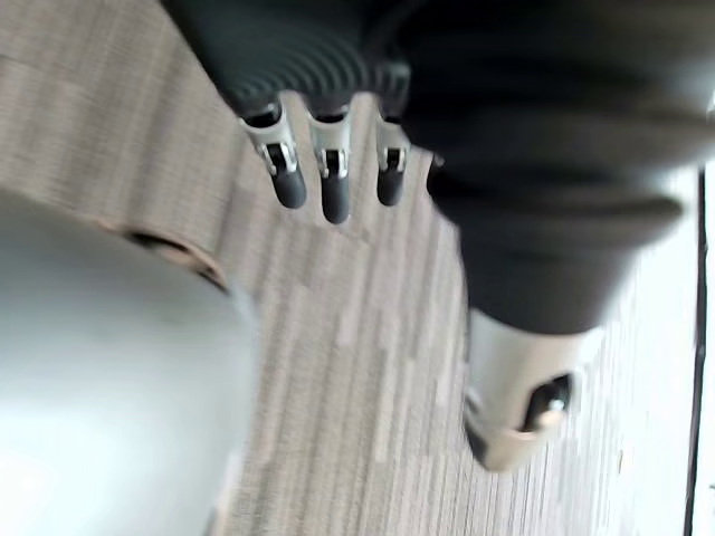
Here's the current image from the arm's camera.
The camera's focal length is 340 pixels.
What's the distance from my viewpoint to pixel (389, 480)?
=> 783 millimeters
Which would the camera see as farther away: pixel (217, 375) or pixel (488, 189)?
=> Pixel (217, 375)
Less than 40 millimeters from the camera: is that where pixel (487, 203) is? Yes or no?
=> No
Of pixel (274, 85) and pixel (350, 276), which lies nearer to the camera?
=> Pixel (274, 85)
